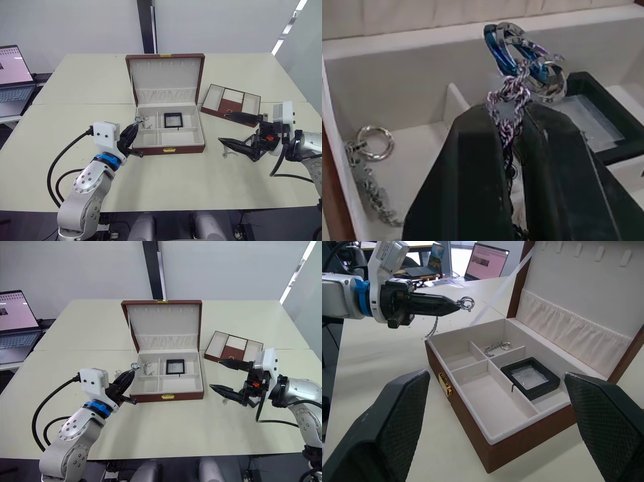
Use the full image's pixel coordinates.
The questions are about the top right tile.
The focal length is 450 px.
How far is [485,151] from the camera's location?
0.251 ft

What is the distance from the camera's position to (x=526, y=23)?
26.5 cm

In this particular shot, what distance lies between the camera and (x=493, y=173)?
0.07 metres

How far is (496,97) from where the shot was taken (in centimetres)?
9.8

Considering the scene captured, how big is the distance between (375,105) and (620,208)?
0.18 metres

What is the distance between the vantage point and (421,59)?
233 millimetres

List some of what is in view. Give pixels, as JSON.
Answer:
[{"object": "chain", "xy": [520, 61]}]

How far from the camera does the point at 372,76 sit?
22.3 centimetres

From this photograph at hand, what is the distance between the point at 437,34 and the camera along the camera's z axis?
241mm

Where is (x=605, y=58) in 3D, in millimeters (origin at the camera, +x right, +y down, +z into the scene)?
(80, -40, 291)

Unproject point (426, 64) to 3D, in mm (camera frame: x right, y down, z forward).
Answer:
(-30, -30, 235)

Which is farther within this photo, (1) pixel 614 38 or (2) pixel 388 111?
(1) pixel 614 38

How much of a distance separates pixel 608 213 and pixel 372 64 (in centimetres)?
17.4

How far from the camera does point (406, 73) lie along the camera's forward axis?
0.23 meters

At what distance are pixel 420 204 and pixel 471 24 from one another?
7.82 inches

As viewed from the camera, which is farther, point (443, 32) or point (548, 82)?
point (443, 32)

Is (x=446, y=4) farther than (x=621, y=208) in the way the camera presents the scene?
Yes
